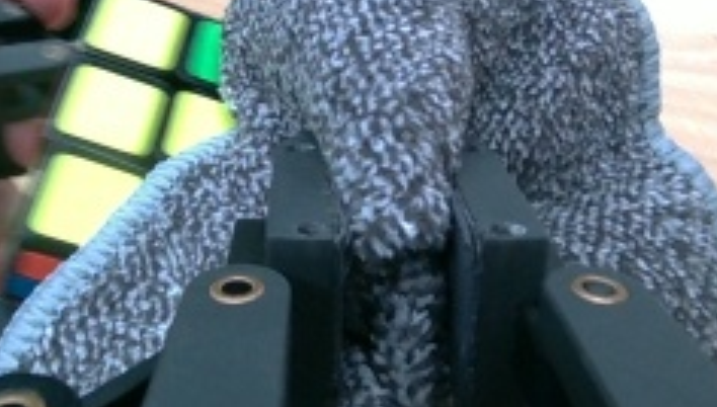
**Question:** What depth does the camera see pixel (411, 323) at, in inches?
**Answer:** 3.3 inches

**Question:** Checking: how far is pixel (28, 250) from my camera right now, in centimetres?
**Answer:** 14.8 centimetres

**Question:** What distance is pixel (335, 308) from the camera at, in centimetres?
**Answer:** 7.6 centimetres

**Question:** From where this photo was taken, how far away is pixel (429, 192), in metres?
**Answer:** 0.082 metres

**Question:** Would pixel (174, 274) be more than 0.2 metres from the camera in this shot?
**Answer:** No

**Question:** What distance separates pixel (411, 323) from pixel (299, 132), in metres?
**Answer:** 0.035 metres

